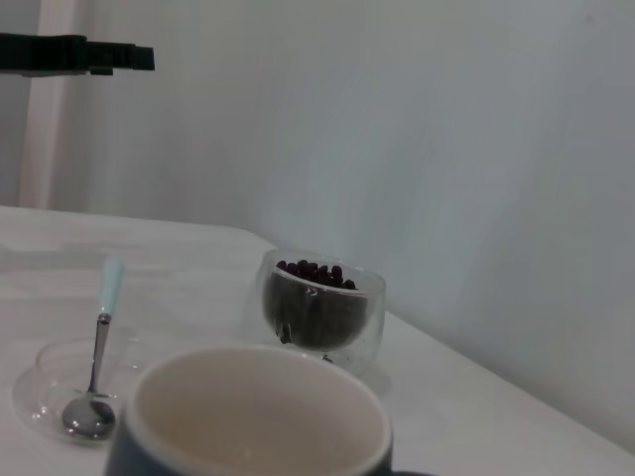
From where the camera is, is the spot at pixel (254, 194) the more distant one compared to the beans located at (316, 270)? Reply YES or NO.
YES.
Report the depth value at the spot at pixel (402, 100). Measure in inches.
Around 23.2 inches.
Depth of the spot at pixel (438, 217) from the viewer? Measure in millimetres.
Around 561 millimetres.
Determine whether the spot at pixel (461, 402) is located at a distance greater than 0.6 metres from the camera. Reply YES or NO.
NO.
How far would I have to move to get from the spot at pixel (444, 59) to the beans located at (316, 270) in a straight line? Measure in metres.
Around 0.268 metres.
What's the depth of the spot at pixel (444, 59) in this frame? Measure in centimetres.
Around 55.4 centimetres.
